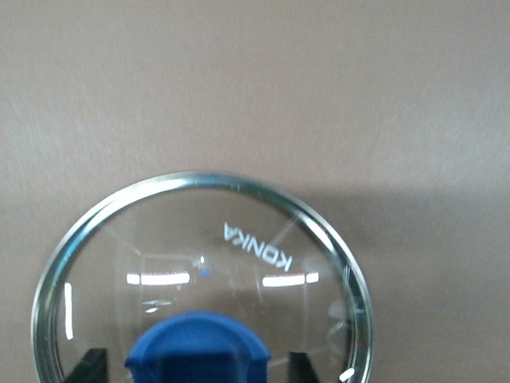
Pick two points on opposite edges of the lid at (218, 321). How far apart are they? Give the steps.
Physical size ≈ 17.4 cm
Opposite edges: (32, 321), (370, 321)
Size in pixels = 370 - 32 = 338 px
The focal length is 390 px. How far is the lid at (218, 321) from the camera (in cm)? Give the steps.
Distance from the camera = focal length · physical size / size in pixels = 390 · 17.4 / 338 = 20.1 cm
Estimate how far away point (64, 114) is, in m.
0.186
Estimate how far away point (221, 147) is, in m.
0.189
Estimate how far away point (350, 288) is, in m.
0.197
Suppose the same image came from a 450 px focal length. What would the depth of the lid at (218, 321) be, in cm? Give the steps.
Distance from the camera = focal length · physical size / size in pixels = 450 · 17.4 / 338 = 23.2 cm
